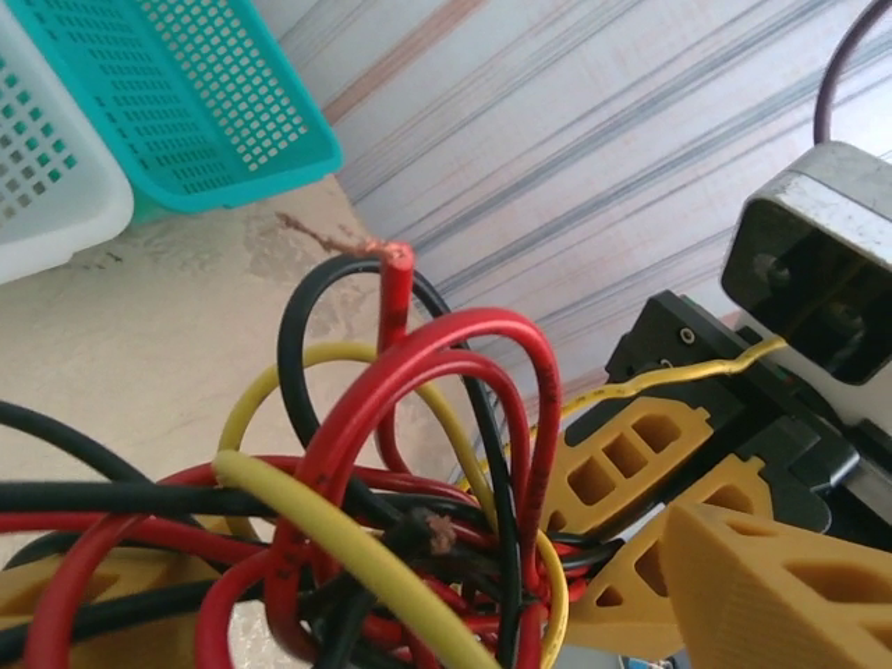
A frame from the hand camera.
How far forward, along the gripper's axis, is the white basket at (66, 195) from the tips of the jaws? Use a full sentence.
Looking down the gripper's axis, the fingertips are behind the white basket at (66, 195) by 0.252m.
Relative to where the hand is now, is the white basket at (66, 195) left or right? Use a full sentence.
With the gripper as reference, the white basket at (66, 195) sits to the left.
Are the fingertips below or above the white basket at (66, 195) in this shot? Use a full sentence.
The fingertips appear below the white basket at (66, 195) in the shot.
